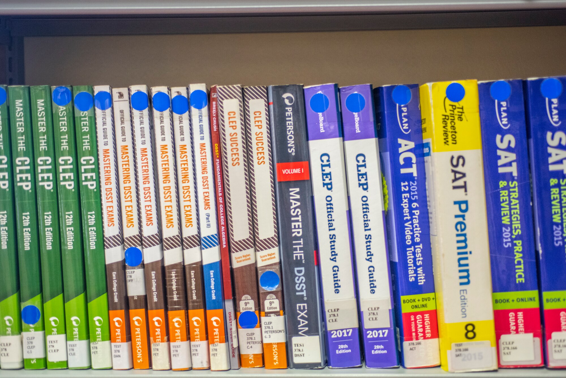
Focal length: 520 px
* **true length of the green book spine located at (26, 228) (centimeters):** 27.6
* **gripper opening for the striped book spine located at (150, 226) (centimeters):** 1.6
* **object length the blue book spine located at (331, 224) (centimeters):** 27.2
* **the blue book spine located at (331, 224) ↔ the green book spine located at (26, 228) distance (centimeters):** 29.9
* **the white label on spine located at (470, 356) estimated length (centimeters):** 4.3
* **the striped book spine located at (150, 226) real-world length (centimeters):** 27.8
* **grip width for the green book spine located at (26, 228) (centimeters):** 2.0
